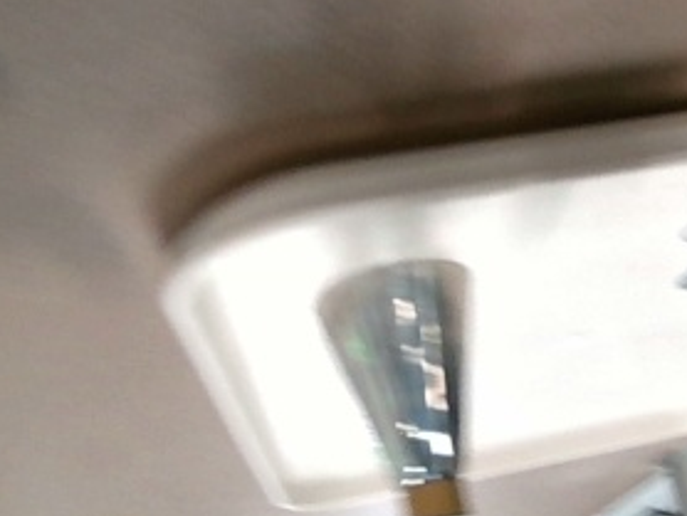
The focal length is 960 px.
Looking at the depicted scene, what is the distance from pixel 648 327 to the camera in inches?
12.26

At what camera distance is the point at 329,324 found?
0.245 m

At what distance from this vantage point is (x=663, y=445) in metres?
0.550

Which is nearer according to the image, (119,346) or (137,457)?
(119,346)

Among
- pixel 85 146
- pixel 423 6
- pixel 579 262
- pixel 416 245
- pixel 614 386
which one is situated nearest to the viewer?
pixel 423 6

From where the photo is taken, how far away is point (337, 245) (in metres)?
0.206

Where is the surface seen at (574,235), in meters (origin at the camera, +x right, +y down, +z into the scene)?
(0.055, -0.005, 0.224)

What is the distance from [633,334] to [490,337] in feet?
0.205

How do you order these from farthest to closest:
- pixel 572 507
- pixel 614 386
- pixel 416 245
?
pixel 572 507 > pixel 614 386 > pixel 416 245

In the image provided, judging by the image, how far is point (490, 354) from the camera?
1.000 ft

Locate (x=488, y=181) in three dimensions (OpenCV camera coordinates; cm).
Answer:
(2.6, -1.4, 16.7)

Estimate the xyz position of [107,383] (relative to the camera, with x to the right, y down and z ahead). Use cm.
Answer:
(-6.4, 3.4, 27.6)

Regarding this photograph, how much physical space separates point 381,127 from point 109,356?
119 mm

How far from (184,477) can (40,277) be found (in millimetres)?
217

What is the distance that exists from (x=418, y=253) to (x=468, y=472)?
261mm

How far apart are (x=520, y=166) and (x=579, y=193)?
4.0 cm

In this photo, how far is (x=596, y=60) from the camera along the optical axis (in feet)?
0.524

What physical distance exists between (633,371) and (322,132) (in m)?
0.242

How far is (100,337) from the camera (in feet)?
0.797

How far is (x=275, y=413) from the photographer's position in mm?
322

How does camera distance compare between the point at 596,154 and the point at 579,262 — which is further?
the point at 579,262

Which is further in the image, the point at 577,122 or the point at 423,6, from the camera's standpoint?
the point at 577,122

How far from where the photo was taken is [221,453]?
37.6cm
